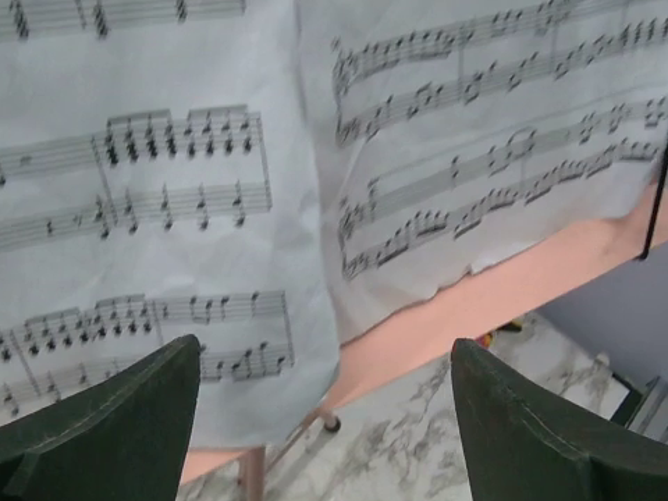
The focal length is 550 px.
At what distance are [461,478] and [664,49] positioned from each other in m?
0.538

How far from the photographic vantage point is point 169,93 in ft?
0.487

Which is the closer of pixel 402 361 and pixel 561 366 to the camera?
pixel 402 361

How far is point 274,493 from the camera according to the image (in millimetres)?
598

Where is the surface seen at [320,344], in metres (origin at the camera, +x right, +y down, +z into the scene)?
(-0.004, 0.031, 0.176)

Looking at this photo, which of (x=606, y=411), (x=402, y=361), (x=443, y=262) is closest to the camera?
(x=402, y=361)

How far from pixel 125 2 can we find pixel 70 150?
0.130 ft

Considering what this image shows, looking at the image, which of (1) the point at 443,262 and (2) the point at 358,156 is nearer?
(2) the point at 358,156

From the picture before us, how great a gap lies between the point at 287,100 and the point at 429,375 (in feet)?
2.033

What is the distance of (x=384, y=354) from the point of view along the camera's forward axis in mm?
217

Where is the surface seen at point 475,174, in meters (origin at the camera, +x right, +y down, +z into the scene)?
(0.058, -0.031, 0.224)

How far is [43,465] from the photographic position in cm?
7.2

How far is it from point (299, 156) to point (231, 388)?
76mm

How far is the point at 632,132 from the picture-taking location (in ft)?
0.853

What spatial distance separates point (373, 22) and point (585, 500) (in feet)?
0.496

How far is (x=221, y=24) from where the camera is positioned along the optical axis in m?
0.148

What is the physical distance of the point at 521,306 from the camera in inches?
9.07

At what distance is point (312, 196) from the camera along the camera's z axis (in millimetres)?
163

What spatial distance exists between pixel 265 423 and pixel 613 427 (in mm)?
120

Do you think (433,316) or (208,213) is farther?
(433,316)

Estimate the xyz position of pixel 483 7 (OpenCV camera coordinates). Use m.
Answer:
(0.052, -0.084, 0.191)

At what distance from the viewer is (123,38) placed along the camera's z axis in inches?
5.53

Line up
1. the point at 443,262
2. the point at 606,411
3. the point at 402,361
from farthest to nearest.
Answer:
the point at 606,411
the point at 443,262
the point at 402,361
